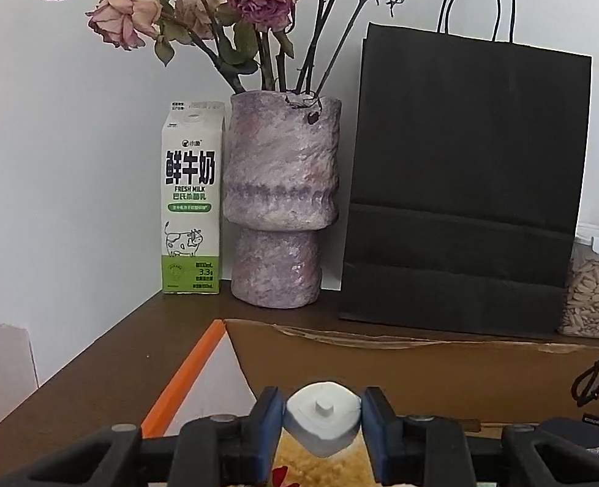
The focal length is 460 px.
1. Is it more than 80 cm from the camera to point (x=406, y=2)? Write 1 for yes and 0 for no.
0
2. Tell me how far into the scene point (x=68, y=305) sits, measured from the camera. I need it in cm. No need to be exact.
Approx. 71 cm
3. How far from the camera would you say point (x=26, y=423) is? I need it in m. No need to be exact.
Approx. 0.27 m
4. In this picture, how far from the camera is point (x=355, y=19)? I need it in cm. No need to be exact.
Approx. 52 cm
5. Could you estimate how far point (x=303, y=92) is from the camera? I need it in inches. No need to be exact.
Approx. 18 in
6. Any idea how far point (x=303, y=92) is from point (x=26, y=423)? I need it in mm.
Approx. 402 mm
